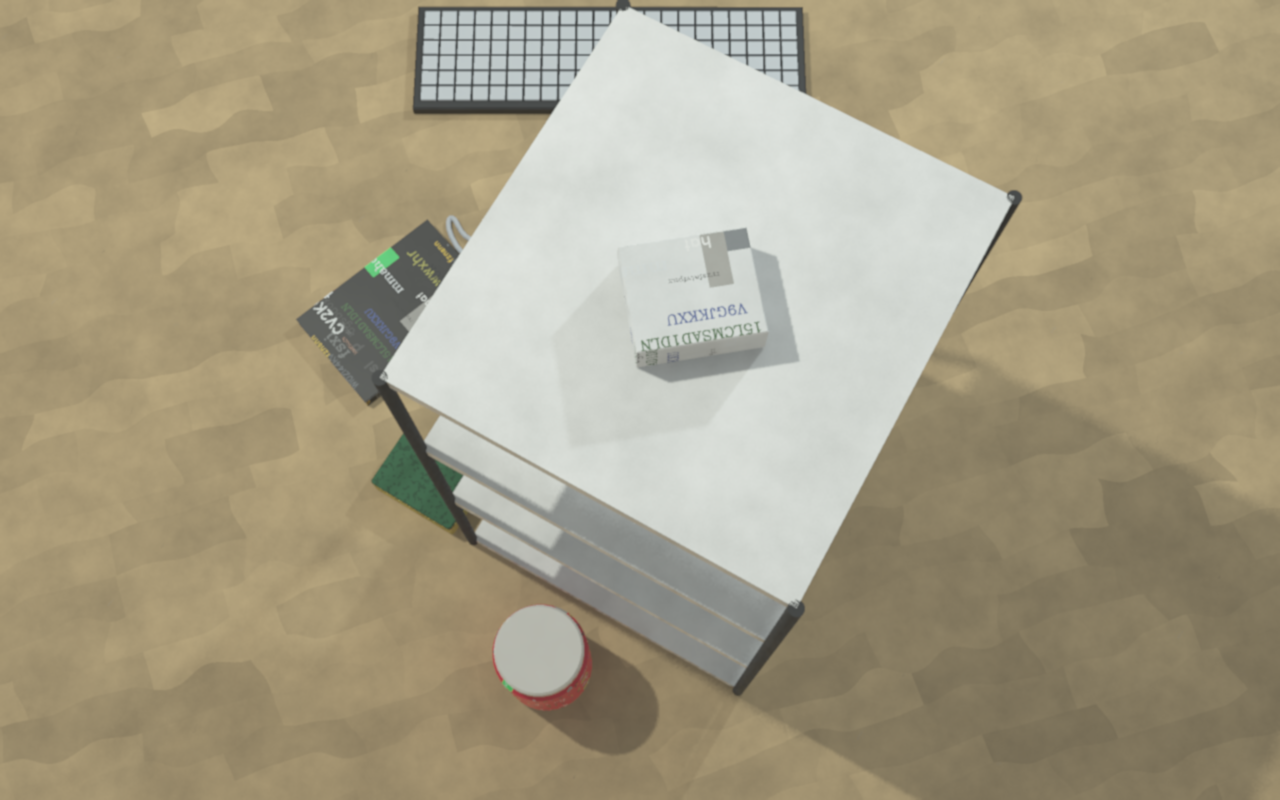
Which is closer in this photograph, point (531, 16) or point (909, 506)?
point (909, 506)

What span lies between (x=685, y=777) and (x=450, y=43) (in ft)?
2.718

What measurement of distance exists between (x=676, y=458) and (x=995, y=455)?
25.21 inches

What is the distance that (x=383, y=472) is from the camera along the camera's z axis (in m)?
1.374

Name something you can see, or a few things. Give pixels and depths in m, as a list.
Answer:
- box (692, 297): 0.869 m
- book (379, 307): 1.442 m

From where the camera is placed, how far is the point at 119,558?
137.8 cm

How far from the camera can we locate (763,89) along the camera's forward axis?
946 millimetres

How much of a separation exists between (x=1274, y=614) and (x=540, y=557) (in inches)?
28.67

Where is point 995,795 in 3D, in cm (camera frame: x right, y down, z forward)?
(33.8, 37.6, 131.0)

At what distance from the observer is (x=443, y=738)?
4.350 feet

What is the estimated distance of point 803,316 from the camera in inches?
35.29

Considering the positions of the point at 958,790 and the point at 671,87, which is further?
the point at 958,790

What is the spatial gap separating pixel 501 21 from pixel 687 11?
0.209 meters

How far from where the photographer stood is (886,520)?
1.390 m

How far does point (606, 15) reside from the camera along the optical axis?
154.4cm

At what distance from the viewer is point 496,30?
153.8 centimetres

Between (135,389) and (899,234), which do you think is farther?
(135,389)

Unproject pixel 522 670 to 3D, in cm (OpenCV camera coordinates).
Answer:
(-10.4, 24.0, 122.1)
